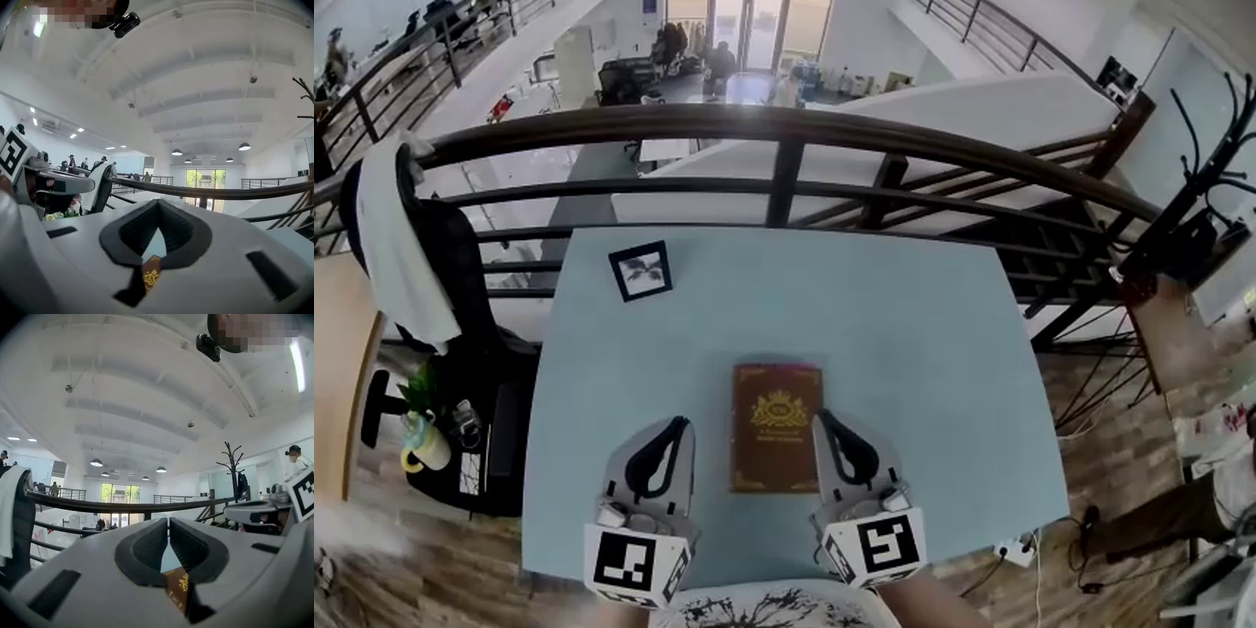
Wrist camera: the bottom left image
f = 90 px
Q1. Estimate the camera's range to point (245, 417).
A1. The depth is 6.8 ft.

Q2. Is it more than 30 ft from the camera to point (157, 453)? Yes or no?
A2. No

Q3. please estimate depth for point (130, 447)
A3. Looks like 15.6 ft.

